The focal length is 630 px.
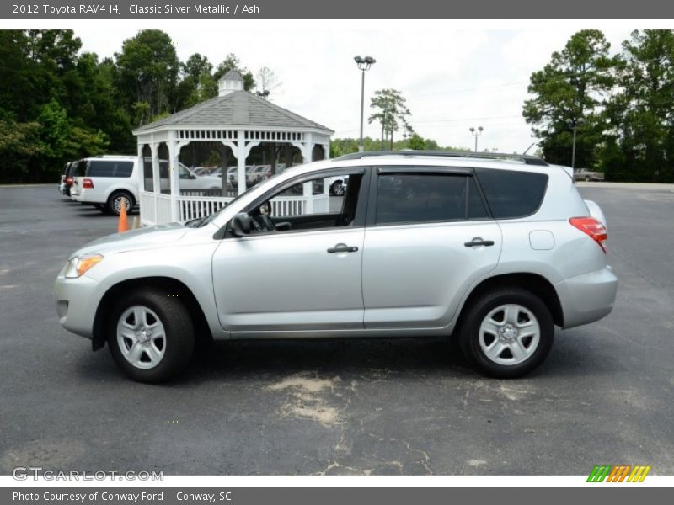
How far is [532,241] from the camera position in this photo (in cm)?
519

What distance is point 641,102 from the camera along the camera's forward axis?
64.1 m

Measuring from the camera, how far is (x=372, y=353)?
6.07m

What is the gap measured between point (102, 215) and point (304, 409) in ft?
59.7

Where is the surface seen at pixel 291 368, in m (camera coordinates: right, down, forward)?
(-0.40, 1.03, 5.61)

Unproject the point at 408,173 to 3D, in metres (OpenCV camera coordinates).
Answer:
(0.60, -0.67, 5.35)

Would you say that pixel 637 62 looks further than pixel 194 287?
Yes

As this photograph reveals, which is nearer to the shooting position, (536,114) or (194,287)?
(194,287)

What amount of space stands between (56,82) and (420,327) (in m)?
54.2

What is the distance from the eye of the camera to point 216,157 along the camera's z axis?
16375 mm

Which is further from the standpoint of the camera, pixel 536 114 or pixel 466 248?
pixel 536 114

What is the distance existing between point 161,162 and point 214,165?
1.36m

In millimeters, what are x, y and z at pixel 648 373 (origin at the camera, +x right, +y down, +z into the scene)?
(2714, 1054, 5504)

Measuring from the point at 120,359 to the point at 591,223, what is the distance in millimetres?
4062

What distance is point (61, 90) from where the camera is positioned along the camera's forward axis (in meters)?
52.2

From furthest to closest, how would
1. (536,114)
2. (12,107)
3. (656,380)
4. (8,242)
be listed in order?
1. (536,114)
2. (12,107)
3. (8,242)
4. (656,380)

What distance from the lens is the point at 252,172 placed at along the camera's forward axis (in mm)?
15977

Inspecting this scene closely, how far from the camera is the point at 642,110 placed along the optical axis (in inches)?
2525

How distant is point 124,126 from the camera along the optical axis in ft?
201

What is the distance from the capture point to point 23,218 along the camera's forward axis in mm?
19859

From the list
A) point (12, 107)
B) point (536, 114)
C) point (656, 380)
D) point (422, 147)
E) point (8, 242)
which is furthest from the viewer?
point (536, 114)

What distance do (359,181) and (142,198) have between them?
1302 cm

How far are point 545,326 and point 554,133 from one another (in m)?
67.3
